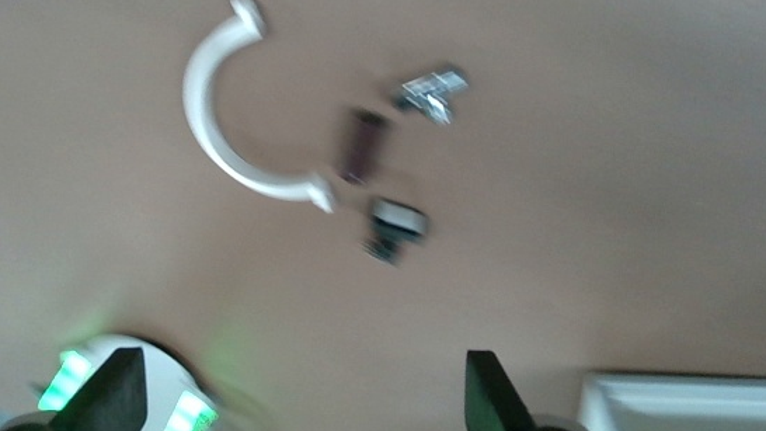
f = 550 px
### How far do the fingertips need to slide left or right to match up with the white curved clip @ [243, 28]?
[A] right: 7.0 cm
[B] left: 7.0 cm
B

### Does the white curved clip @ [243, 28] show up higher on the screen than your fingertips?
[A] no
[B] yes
B

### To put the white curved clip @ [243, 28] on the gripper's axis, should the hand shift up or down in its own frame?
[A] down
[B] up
B

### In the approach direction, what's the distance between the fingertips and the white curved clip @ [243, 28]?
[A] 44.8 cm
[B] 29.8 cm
B

